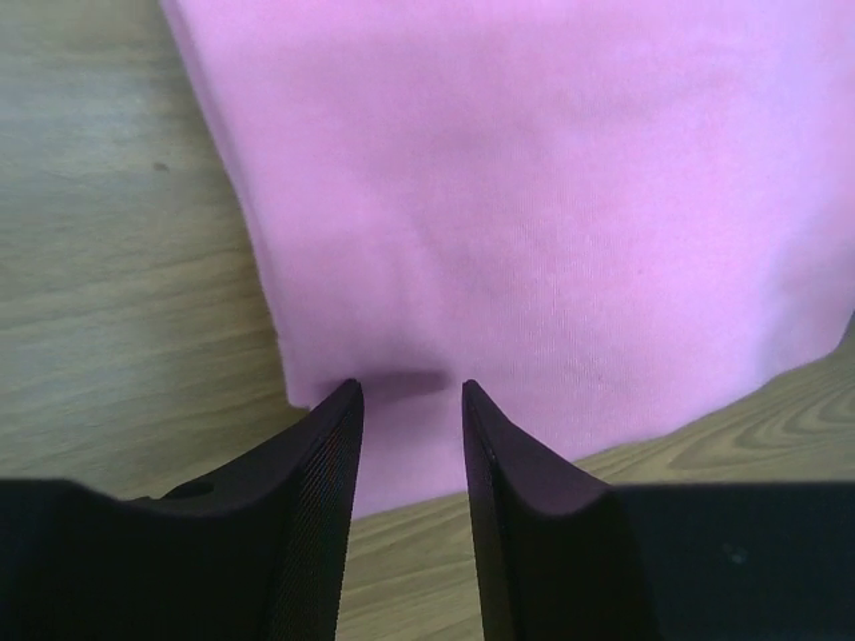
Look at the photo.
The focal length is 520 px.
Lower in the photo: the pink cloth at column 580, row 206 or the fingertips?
In the photo, the fingertips appear lower than the pink cloth at column 580, row 206.
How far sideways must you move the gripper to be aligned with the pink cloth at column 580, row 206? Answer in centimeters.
The horizontal offset in the image from the tool tip to the pink cloth at column 580, row 206 is 5.2 cm to the right.
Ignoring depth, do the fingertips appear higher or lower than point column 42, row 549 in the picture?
The fingertips are higher in the picture.
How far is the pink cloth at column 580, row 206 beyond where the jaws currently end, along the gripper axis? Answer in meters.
The gripper's remaining advance to be level with the pink cloth at column 580, row 206 is 0.049 m.
